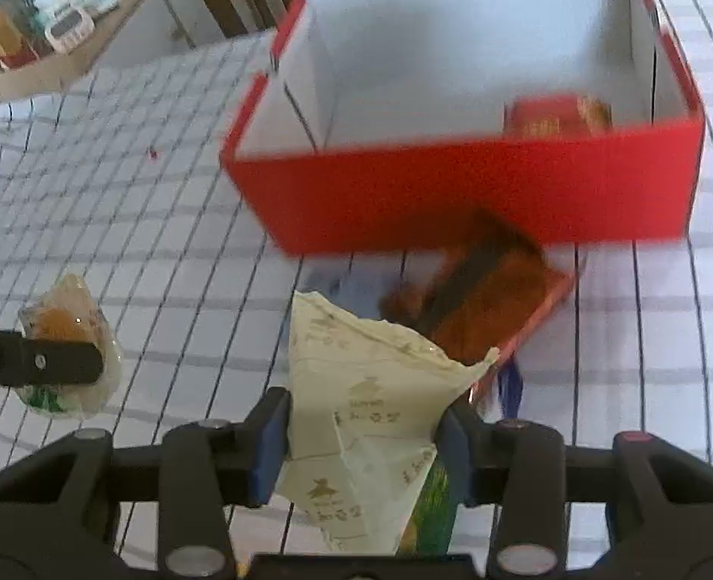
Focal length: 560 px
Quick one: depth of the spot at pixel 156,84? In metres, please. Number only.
0.646
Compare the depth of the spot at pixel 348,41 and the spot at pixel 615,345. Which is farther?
spot at pixel 348,41
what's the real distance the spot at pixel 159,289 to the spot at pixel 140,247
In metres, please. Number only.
0.063
